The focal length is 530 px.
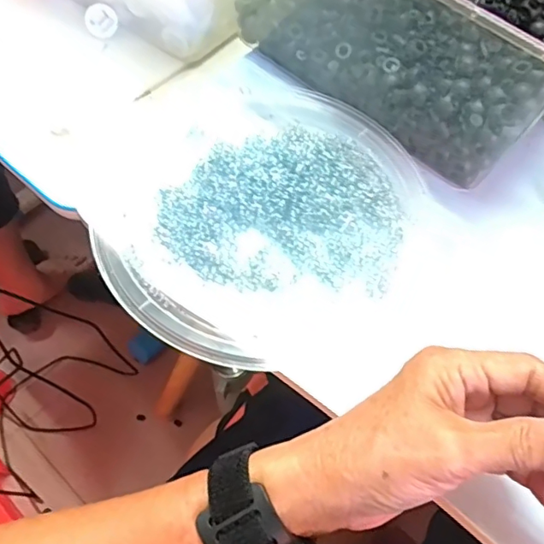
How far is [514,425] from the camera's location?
236 millimetres

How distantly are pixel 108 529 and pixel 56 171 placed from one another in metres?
0.343

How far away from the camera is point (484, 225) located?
15.97 inches

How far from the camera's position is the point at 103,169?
1.622 ft

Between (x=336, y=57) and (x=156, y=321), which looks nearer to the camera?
(x=156, y=321)

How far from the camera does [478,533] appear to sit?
0.978 feet

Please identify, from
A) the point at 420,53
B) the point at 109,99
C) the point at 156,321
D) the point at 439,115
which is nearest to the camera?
the point at 156,321

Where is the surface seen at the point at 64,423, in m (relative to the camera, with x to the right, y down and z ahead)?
(-0.398, 0.291, 1.019)

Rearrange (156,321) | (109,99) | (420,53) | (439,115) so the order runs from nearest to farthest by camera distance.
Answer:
(156,321), (439,115), (420,53), (109,99)

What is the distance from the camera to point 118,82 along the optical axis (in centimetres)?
55.6

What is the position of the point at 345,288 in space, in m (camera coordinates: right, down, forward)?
(0.050, 0.011, 0.361)

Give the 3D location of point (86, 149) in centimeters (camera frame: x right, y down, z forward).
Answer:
(-17.8, -11.8, 51.1)

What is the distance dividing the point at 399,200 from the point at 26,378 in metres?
0.919

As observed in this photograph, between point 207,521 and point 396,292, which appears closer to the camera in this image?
point 207,521

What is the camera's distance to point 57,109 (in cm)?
53.8

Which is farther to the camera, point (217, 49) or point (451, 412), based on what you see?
point (217, 49)

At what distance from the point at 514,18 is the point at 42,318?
1.001 meters

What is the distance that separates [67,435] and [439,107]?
91.1cm

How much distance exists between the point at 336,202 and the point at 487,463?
0.213m

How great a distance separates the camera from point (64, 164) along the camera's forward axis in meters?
0.496

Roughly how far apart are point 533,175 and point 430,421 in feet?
0.917

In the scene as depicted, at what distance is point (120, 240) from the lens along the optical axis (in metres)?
0.364

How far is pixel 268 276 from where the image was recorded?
364mm
